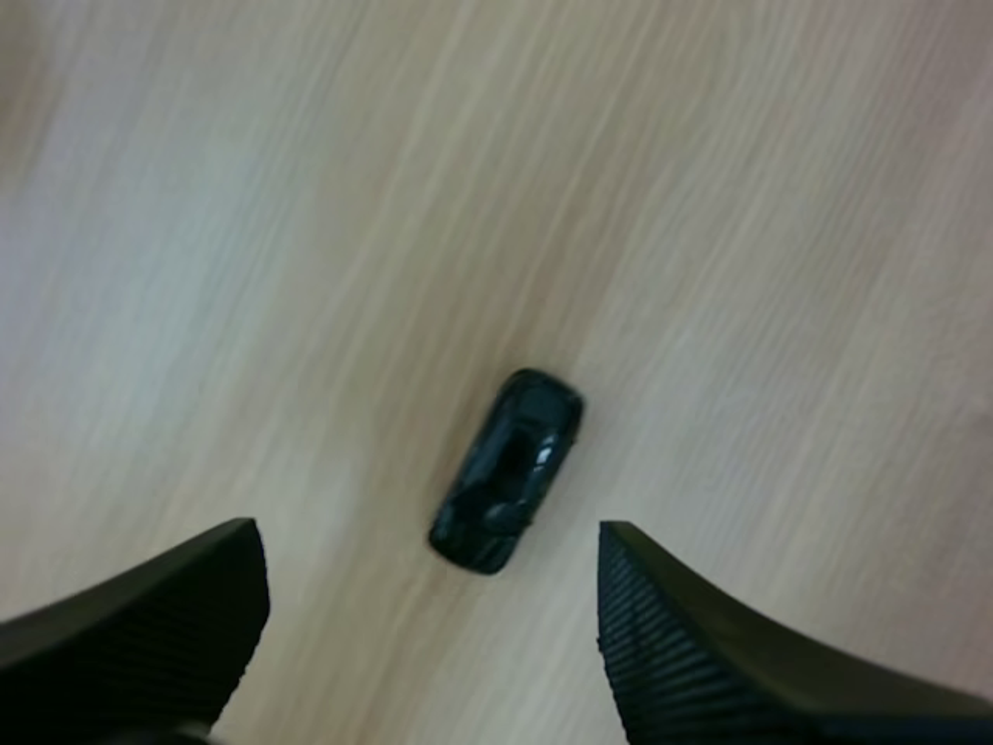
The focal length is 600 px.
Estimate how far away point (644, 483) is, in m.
0.21
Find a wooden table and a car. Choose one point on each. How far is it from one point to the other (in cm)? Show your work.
Wooden table: pixel (745, 233), depth: about 19.9 cm
Car: pixel (508, 471), depth: about 18.3 cm
Gap across the image: about 11.0 cm
Depth gap = 19.9 - 18.3 = 1.6 cm
Straight-line distance = sqrt(gap across the image^2 + depth gap^2) = sqrt(11.0^2 + 1.6^2) = 11.1 cm
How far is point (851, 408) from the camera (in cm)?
20.7
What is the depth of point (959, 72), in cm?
19.6
